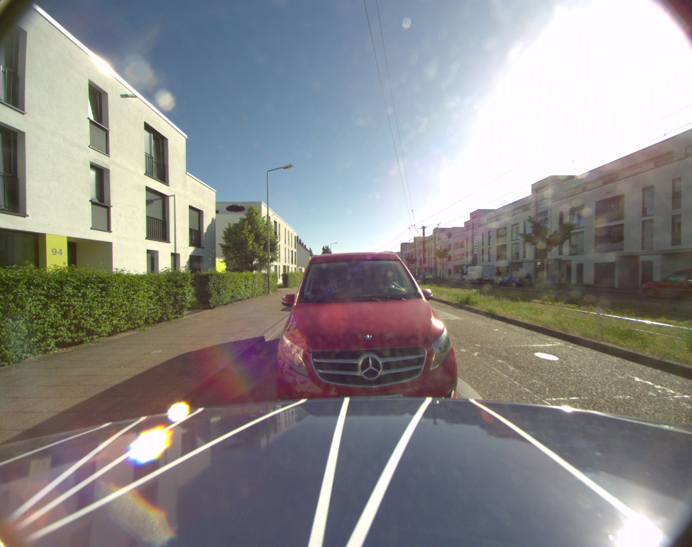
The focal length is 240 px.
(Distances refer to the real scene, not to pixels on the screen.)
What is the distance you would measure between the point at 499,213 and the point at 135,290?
4866 cm

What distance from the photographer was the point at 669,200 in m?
19.0

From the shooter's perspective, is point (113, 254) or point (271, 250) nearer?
point (113, 254)

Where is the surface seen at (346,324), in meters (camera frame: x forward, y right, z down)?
(2.58, 0.00, 0.51)

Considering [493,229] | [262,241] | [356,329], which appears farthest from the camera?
[493,229]

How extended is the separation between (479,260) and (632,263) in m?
25.6

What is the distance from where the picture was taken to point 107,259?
30.1ft

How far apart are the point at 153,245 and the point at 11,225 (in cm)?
484

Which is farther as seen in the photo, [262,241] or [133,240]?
[262,241]

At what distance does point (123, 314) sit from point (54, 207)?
197 inches

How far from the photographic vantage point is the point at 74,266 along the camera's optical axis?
9094 mm

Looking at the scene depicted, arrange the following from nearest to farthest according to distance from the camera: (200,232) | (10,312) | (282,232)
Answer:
(10,312) → (200,232) → (282,232)

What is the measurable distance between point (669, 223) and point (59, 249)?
118 ft

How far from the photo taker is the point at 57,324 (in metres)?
4.48

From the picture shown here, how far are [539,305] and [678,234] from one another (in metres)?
18.1

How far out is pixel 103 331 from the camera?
527 cm

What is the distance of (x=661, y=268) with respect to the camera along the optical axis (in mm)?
19595

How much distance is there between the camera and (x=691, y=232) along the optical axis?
700 inches

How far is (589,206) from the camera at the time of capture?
82.2 ft

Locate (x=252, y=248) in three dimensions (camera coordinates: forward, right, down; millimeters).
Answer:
(16348, -6408, -1839)

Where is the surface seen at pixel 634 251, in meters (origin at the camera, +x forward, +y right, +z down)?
(21.29, 25.13, -2.12)

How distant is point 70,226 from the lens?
7835 mm

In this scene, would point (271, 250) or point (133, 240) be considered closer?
point (133, 240)
